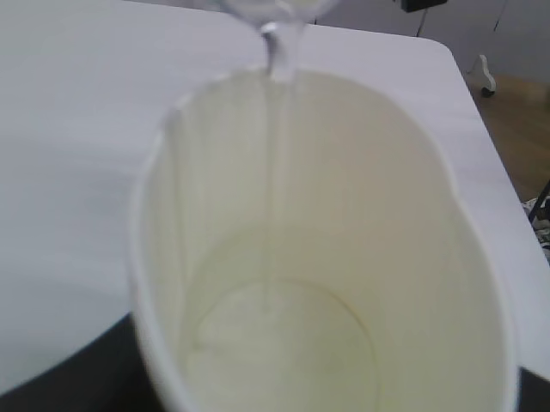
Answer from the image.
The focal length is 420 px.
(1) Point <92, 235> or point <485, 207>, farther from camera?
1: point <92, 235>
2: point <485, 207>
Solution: 2
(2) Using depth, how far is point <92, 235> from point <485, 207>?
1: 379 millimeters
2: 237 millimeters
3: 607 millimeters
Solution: 2
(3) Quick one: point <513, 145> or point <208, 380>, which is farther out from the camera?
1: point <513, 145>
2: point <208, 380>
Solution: 1
